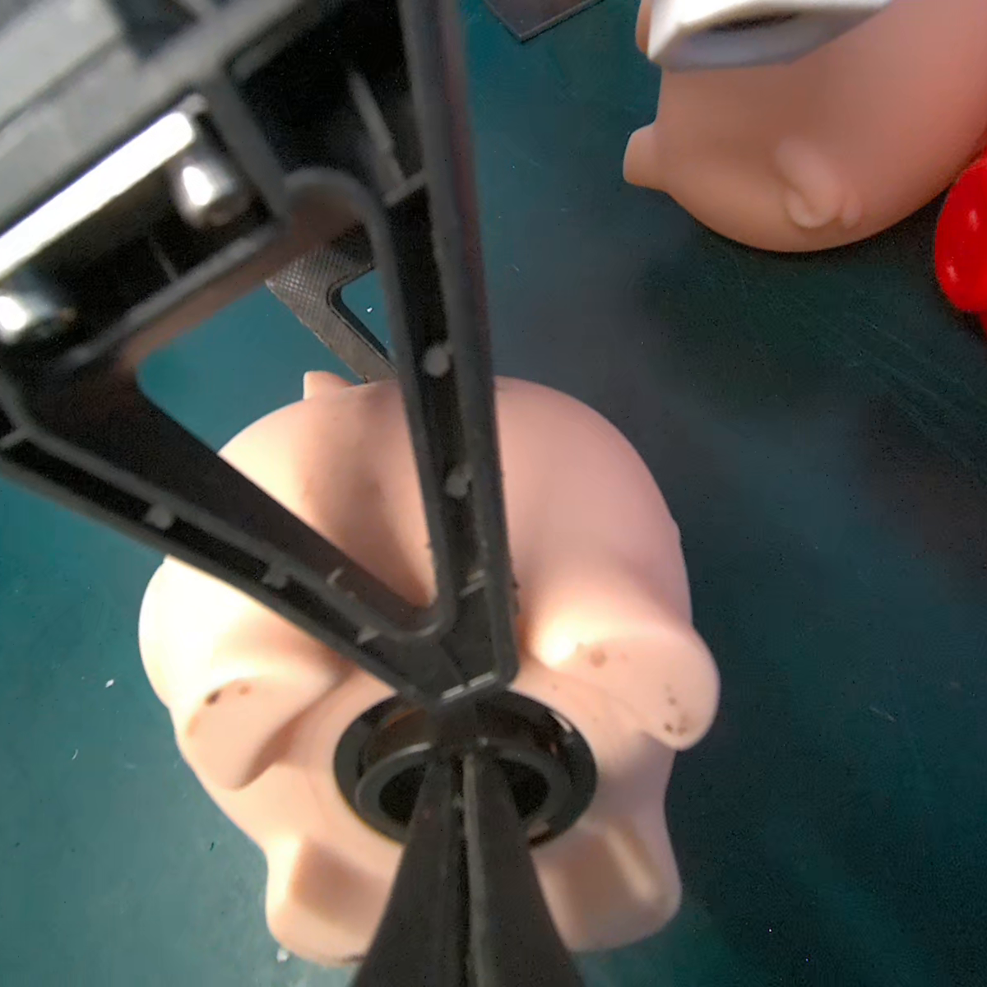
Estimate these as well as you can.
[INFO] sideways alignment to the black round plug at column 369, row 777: Left by 0.013m
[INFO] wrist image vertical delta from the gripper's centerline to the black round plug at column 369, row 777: Up by 0.006m
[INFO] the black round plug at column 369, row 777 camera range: 0.090m
